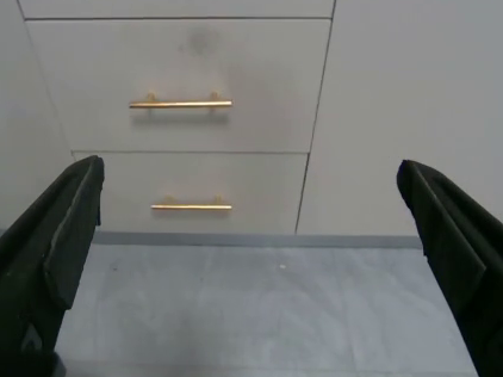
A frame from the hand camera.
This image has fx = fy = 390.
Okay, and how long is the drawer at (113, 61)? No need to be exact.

roughly 15 inches

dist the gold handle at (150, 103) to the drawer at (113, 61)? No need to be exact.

roughly 3 inches

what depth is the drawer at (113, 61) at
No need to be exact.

roughly 21 inches

